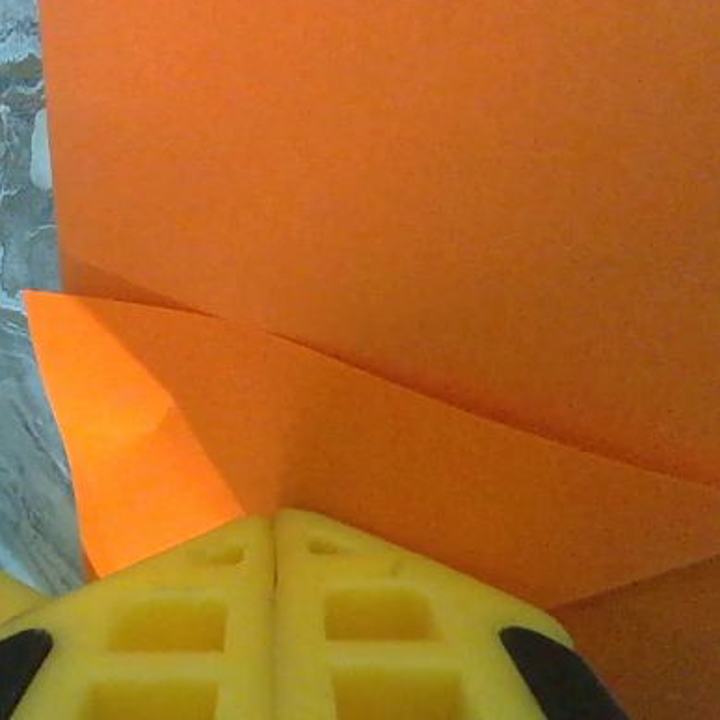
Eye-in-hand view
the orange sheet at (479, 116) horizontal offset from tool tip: right 18 mm
